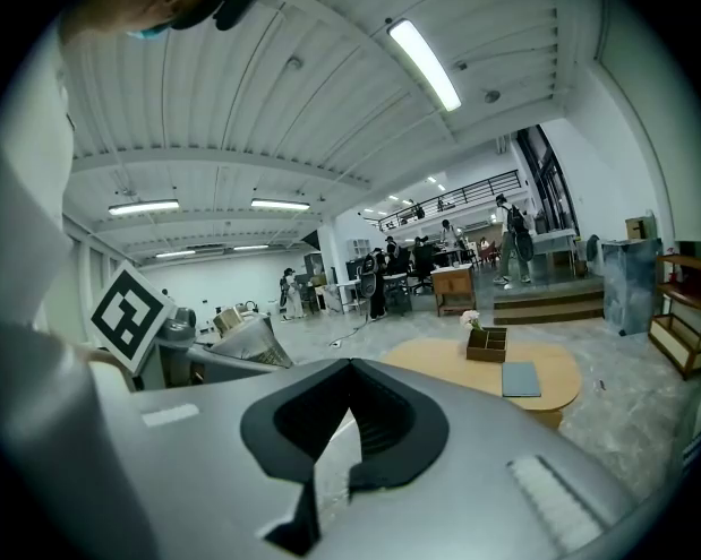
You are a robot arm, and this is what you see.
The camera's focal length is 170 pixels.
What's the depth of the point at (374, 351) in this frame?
1961 millimeters
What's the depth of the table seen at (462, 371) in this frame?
647 millimeters
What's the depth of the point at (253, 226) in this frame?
4320 millimeters
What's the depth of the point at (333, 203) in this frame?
3975 millimeters
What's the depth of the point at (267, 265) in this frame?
5368 millimeters
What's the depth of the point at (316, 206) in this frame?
3950 millimeters
